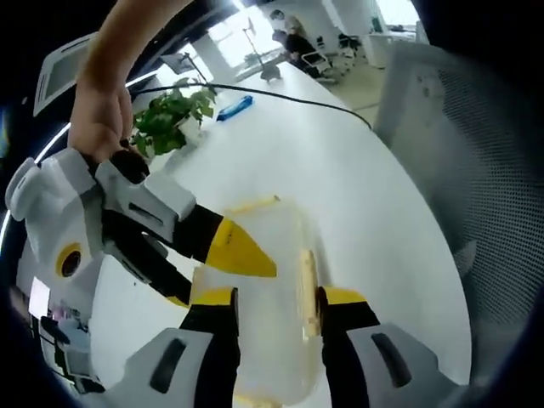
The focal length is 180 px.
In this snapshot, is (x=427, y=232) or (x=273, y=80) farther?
(x=273, y=80)

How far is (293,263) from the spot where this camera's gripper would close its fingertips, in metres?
0.082

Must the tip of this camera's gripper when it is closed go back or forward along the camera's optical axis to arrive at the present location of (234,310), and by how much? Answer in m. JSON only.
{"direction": "back", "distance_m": 0.040}

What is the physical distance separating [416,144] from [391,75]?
0.121 metres

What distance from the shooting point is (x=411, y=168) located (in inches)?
9.23

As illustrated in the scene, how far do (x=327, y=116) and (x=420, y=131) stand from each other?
0.216m

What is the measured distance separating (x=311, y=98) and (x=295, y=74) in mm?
475

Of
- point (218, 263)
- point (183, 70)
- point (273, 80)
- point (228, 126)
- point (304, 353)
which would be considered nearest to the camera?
point (218, 263)

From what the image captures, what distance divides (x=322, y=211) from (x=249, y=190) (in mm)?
143

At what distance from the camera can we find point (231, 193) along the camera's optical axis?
0.335 meters

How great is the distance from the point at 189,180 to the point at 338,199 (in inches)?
16.52

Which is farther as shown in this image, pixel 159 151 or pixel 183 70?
pixel 183 70

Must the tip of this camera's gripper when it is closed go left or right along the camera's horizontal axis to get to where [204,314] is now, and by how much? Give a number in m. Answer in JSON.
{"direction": "left", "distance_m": 0.035}

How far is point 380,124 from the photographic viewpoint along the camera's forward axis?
275 millimetres

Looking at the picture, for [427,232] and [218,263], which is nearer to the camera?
[218,263]

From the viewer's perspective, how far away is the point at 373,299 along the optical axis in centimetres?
13.9

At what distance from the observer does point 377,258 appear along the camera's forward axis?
16.1 cm

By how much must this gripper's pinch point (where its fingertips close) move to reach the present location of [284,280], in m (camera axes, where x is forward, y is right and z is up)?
(0.068, 0.011, -0.038)

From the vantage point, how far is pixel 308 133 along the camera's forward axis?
0.350 metres

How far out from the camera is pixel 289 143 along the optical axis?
355 millimetres

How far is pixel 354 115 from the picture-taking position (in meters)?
0.327

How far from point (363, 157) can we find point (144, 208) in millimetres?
276

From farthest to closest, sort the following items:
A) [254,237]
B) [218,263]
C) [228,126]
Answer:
1. [228,126]
2. [254,237]
3. [218,263]

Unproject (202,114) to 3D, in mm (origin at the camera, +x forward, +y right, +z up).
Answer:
(675, -328, 392)

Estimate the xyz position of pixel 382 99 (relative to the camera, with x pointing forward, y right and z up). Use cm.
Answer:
(23.7, 18.6, 18.4)

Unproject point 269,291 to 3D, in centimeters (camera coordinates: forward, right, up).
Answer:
(19.1, -0.8, -10.1)

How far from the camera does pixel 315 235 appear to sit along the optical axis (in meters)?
0.211
